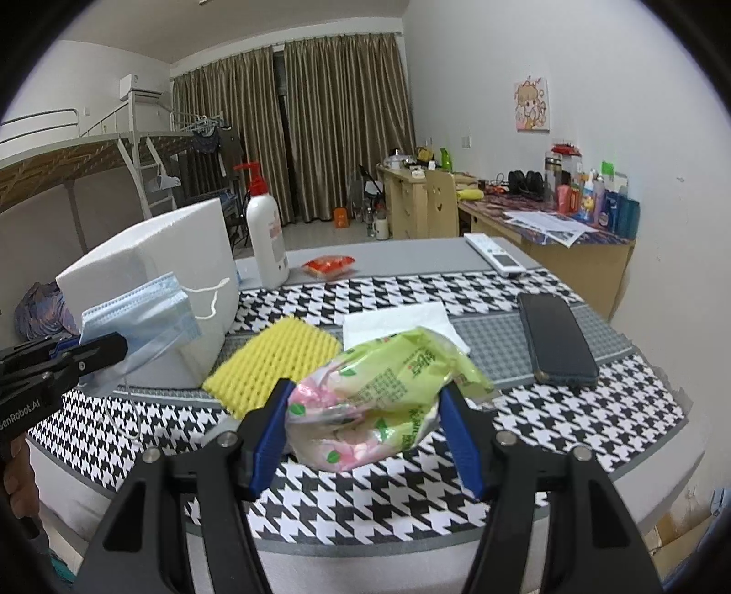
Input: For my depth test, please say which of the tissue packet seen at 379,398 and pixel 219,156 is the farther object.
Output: My answer is pixel 219,156.
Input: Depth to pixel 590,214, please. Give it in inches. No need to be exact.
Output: I'd say 29in.
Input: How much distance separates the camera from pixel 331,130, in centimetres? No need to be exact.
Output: Looks like 309cm.
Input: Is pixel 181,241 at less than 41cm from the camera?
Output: yes
